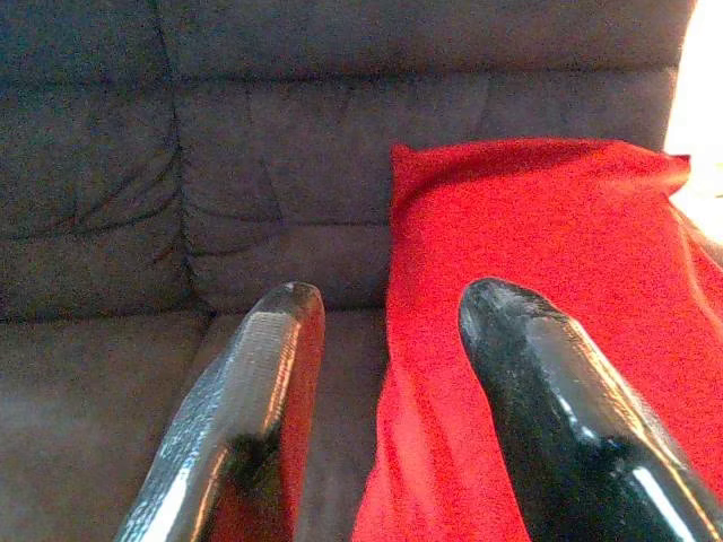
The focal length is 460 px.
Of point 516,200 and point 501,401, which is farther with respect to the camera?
point 516,200

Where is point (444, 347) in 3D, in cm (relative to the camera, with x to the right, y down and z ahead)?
(6.9, 6.9, 40.5)

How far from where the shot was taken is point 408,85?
54.7 centimetres

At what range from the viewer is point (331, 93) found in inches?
21.47

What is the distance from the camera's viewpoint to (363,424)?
0.447 meters

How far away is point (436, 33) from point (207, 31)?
0.259 metres

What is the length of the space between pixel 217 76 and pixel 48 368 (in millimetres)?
394

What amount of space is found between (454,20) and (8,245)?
601 millimetres

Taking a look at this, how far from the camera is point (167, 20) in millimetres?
508

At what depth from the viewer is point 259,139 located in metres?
0.556

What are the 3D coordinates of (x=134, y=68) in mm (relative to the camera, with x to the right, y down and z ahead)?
(-271, -235, 533)

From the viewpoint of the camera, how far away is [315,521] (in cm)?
37.4

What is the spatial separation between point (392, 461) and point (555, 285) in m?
0.217

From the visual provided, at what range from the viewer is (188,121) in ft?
1.820

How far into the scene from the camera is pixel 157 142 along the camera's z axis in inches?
22.06

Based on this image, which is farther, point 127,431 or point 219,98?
point 219,98

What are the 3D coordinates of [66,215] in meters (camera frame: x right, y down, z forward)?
(-0.374, -0.067, 0.566)

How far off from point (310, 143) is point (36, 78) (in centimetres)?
32.4

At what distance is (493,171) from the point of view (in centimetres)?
53.8

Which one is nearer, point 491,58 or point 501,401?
point 501,401

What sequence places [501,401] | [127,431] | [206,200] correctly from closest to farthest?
1. [501,401]
2. [127,431]
3. [206,200]

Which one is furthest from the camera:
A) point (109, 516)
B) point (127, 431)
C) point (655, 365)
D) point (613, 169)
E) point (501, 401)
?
point (613, 169)

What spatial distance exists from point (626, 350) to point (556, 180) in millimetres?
222
